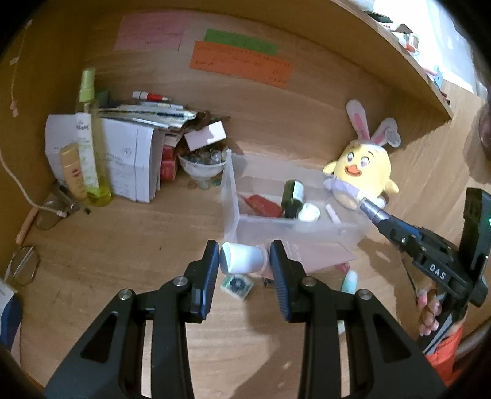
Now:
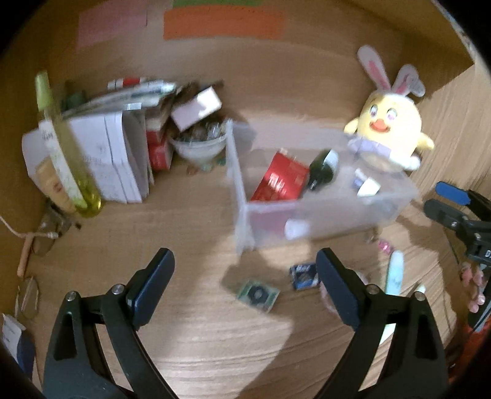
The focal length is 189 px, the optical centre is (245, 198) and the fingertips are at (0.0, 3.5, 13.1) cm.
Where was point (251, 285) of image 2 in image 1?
[233, 276]
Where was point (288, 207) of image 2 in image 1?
[270, 221]
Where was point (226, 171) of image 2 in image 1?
[221, 190]
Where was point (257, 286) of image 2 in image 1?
[237, 278]
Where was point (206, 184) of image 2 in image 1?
[203, 198]
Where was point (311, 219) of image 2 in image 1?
[284, 234]
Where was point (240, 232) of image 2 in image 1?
[229, 237]
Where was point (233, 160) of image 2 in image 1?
[230, 181]
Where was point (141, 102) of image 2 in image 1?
[168, 122]
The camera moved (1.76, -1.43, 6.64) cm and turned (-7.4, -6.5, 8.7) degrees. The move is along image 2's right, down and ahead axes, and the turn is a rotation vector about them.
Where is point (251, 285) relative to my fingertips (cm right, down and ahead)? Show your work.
Match in image 1: (233, 276)
Lens distortion: small
Without the rotation = (233, 276) rotated by (7.4, 6.5, -8.7) degrees = (264, 248)
Parallax in y = 248 - 285 = -37 px
Pixels from centre = 248 - 198 = 50 px
Depth = (focal length * move down - pixels from centre * move ahead) / parallax = (189 * (-1.43) - 50 * 6.64) / (-37) = (-270.27 - 332) / (-37) = -602.27 / (-37) = 16.3 cm
Right of the camera ≈ 0.6 cm
Down from the camera ≈ 8.1 cm
From the fingertips = (right, down, depth) - fingertips = (0.6, 8.1, 16.3) - (0.0, 3.5, 13.1) = (0.6, 4.6, 3.2) cm
Would the fingertips close on that exact spot? no
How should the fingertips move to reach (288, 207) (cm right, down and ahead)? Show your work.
Match in image 1: (270, 221)
Lens distortion: too large to triangulate
Estimated depth ≈ 15.2 cm
Right of the camera = (x - centre x) * depth / focal length = (288 - 245) * 15.2 / 189 = 3.5 cm
Down from the camera = (y - centre y) * depth / focal length = (207 - 198) * 15.2 / 189 = 0.7 cm
From the fingertips = (right, down, depth) - fingertips = (3.5, 0.7, 15.2) - (0.0, 3.5, 13.1) = (3.5, -2.8, 2.1) cm
Would the fingertips close on that exact spot? no
